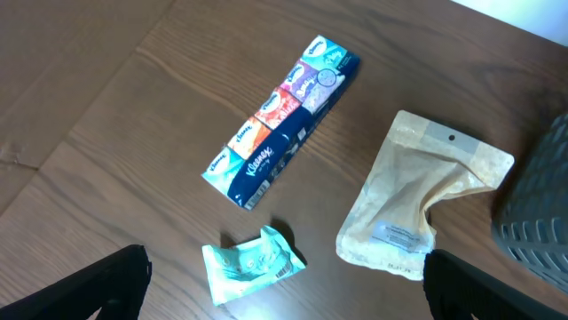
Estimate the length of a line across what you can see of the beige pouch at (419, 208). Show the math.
True size ≈ 20.5 cm
Edge pixels: (389, 271), (458, 132)
Size in pixels = √((458 - 389)² + (271 - 132)²) = 155 px
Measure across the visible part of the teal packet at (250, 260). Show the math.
True size ≈ 11.3 cm
Edge pixels: (207, 276), (290, 246)
Size in pixels = √((290 - 207)² + (276 - 246)²) = 88 px
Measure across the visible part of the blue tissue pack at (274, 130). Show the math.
True size ≈ 26.4 cm
Edge pixels: (225, 194), (340, 47)
Size in pixels = √((340 - 225)² + (194 - 47)²) = 187 px
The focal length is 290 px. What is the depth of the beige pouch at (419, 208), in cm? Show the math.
Depth = focal length × true size / size in pixels = 290 × 20.5 / 155 = 38.4 cm
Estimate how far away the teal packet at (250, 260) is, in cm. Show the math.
Depth = focal length × true size / size in pixels = 290 × 11.3 / 88 = 37.2 cm
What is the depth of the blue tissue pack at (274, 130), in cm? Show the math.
Depth = focal length × true size / size in pixels = 290 × 26.4 / 187 = 40.9 cm
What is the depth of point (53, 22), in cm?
39.4
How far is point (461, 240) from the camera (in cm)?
38.5
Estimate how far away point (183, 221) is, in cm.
42.9
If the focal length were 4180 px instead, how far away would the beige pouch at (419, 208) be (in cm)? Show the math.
Depth = focal length × true size / size in pixels = 4180 × 20.5 / 155 = 552.8 cm
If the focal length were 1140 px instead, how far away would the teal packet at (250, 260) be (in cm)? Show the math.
Depth = focal length × true size / size in pixels = 1140 × 11.3 / 88 = 146.4 cm
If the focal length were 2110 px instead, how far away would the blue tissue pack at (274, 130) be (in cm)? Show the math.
Depth = focal length × true size / size in pixels = 2110 × 26.4 / 187 = 297.9 cm
